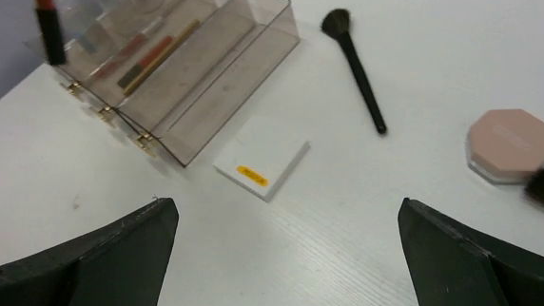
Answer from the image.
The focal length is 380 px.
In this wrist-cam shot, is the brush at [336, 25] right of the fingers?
yes
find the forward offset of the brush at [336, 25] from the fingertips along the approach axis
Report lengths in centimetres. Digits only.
34.1
